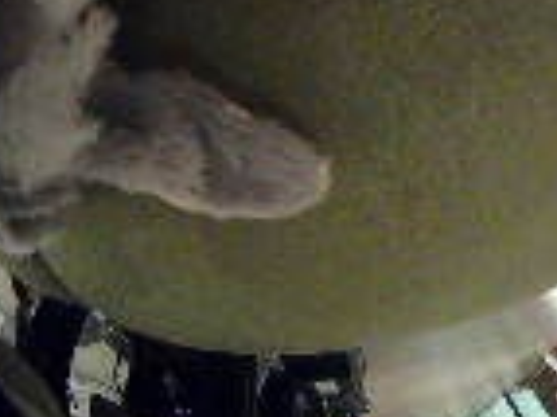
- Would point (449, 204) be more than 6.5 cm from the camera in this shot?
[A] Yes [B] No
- [A]
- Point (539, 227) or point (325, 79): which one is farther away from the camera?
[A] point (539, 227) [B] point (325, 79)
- [A]
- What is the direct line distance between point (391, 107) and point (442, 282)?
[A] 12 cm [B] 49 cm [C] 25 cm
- [A]
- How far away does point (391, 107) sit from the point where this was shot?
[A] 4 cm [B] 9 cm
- [B]
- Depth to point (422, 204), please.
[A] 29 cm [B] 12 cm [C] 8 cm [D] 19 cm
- [B]
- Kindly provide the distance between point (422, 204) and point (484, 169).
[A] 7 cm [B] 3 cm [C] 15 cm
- [B]
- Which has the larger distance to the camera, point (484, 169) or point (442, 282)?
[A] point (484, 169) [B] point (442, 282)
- [B]
